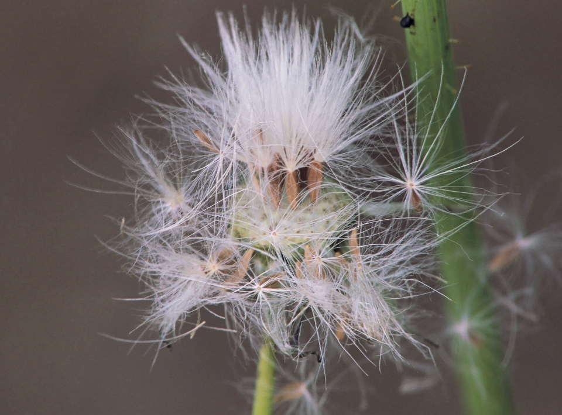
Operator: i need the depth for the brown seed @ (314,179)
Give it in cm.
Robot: 5.0cm
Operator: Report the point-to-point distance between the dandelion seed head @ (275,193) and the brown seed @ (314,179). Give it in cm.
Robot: 0.3cm
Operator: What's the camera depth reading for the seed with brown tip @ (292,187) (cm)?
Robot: 4.9cm
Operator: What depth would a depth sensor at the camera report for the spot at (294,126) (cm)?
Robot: 5.1cm
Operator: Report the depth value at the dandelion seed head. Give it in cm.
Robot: 5.0cm
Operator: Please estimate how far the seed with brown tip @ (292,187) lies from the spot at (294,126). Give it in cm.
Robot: 0.5cm
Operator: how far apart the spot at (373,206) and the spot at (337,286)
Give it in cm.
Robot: 0.7cm
